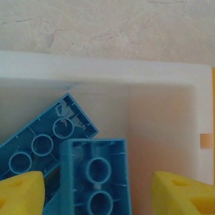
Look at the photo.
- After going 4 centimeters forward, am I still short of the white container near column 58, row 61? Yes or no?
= no
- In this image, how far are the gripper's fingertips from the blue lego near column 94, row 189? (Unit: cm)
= 1.0
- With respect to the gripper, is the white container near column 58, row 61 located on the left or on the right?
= left
